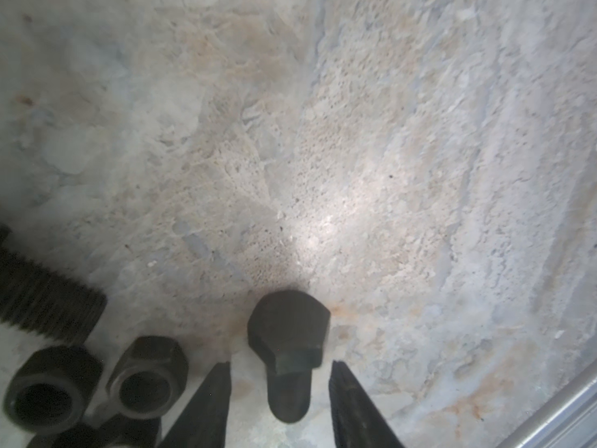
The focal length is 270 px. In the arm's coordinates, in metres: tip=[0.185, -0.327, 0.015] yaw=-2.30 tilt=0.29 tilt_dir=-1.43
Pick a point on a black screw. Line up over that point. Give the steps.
Black screw: pixel (288, 332)
Where the gripper would land: (278, 377)
Gap right in the picture ≈ 0.001 m
Gap up in the picture ≈ 0.023 m
Picture right, in the arm's axes = (cos(yaw), sin(yaw)) = (cos(-2.30), sin(-2.30)) = (-0.666, -0.746)
Picture up, in the arm's axes = (-sin(yaw), cos(yaw)) = (0.746, -0.666)
Move = gap right * picture right + gap up * picture up = 0.001 * (-0.666, -0.746) + 0.023 * (0.746, -0.666) = (0.016, -0.016) m
Goal = tip + move = (0.185, -0.327) + (0.016, -0.016) = (0.201, -0.343) m
Distance to move = sqrt(0.016^2 + (-0.016)^2) = 0.023 m
Lined up to begin with (within 0.02 m)? 0.023 >= 0.02, so no
